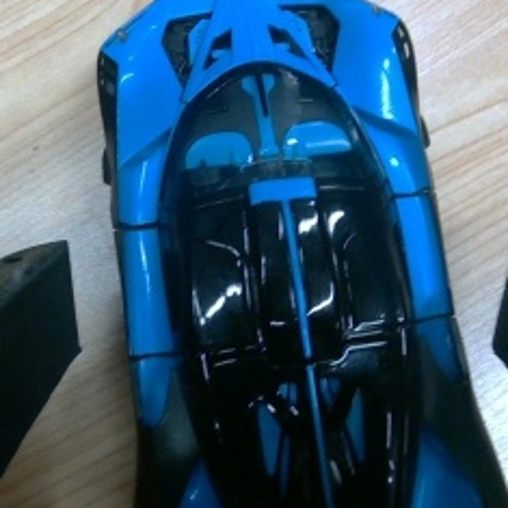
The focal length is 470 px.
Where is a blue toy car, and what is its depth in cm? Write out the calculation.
Pixel: (308, 409)
Edge pixels: (122, 270), (440, 237)
Span in pixels = √((440 − 122)² + (270 − 237)²) = 320 px
Actual span ≈ 5.5 cm
Distance = focal length × actual span ÷ span in pixels = 470 × 5.5 ÷ 320 = 8.1 cm
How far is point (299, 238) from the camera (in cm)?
7.7
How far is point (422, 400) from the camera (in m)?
0.07
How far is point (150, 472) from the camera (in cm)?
7.5
